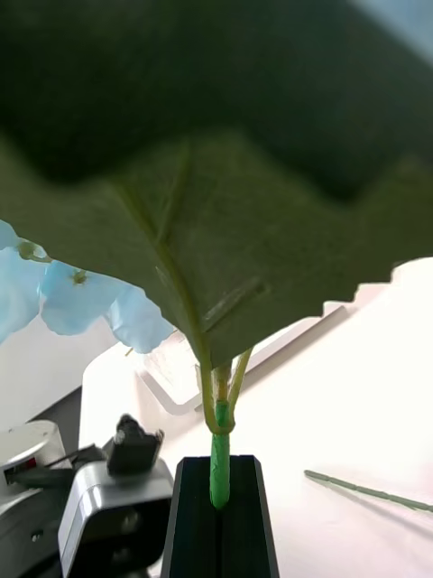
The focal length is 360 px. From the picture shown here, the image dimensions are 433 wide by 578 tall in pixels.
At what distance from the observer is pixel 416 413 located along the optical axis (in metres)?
0.39

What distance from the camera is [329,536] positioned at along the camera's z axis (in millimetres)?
336

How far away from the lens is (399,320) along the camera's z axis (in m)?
0.51

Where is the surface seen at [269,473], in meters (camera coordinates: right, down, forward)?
(0.069, 0.219, 0.421)

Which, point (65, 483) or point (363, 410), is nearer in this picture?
point (65, 483)

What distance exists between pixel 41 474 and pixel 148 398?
41.6 centimetres

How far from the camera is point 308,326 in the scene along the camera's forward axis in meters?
0.57

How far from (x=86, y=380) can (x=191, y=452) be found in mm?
457

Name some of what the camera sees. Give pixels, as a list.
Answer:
- broad leaf [217,227]

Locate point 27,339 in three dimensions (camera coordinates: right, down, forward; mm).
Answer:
(-1194, 317, 2284)

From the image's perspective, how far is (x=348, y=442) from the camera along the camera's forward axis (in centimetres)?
40.3

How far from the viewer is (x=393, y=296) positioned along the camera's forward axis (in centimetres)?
55.5

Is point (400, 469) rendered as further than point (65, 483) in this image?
Yes

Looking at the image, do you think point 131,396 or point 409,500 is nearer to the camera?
point 409,500

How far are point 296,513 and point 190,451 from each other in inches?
7.37

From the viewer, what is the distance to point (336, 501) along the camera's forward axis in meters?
0.36

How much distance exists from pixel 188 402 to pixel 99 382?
0.36 m

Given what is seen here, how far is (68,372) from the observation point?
2.47m
